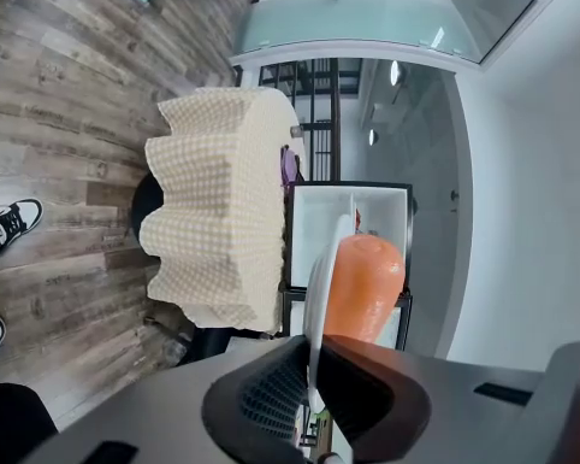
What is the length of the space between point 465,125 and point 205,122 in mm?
1904

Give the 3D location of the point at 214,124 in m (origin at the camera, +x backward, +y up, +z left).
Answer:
(-0.390, 0.252, 0.180)

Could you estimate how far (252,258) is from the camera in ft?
1.442

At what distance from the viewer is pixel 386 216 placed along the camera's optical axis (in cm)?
71.7

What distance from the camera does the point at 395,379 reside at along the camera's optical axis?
0.045m

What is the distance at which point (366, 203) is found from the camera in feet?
2.475

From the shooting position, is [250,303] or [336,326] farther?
[250,303]

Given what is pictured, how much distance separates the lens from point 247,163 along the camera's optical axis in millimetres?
400

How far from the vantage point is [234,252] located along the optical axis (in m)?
0.368

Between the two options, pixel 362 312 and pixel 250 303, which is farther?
pixel 250 303

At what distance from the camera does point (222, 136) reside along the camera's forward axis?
1.156ft

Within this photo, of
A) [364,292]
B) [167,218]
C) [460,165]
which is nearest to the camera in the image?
[364,292]

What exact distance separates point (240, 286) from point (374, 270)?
36.2 cm

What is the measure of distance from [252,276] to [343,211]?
52.9 centimetres

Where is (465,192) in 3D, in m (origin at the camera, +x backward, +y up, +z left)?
(-1.122, 0.374, -1.461)

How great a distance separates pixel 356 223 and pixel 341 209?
0.153 meters

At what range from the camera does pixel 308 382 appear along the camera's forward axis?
3.47 inches

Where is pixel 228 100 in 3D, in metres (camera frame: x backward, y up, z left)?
(-0.416, 0.340, 0.167)

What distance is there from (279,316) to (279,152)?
58.4 cm

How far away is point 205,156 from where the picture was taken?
35.2 centimetres

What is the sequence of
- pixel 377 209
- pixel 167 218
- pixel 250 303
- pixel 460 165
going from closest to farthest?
pixel 167 218, pixel 250 303, pixel 377 209, pixel 460 165

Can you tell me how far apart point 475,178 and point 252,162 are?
5.670 ft
